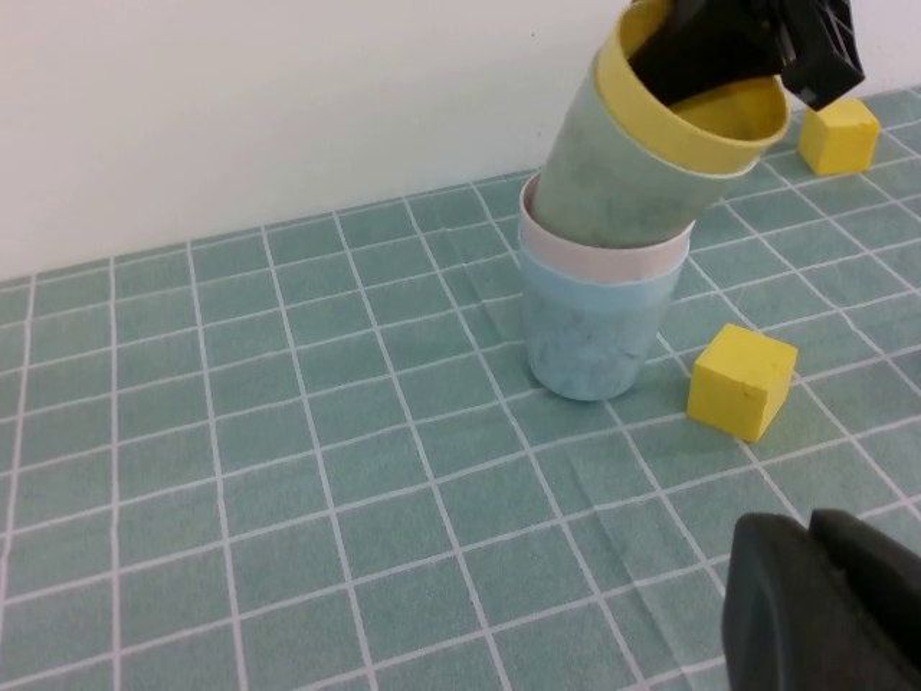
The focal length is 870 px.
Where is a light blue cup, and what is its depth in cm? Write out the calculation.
Position in the image: (589, 347)
Edge pixels: (524, 280), (659, 319)
Size in pixels = √((659 - 524)² + (319 - 280)²) = 141 px
Physical size ≈ 6.9 cm
Distance from the camera = focal length × physical size / size in pixels = 870 × 6.9 / 141 = 42.6 cm
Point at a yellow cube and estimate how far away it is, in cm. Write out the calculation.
Position in the image: (741, 377)
Edge pixels: (721, 429), (759, 332)
Size in pixels = √((759 - 721)² + (429 - 332)²) = 104 px
Physical size ≈ 5.0 cm
Distance from the camera = focal length × physical size / size in pixels = 870 × 5.0 / 104 = 41.8 cm
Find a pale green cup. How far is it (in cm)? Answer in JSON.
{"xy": [605, 173], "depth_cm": 34.1}
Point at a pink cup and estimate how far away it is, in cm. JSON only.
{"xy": [597, 259], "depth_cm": 37.6}
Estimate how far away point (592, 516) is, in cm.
39.3
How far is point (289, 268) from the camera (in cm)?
55.8
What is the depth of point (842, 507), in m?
0.389
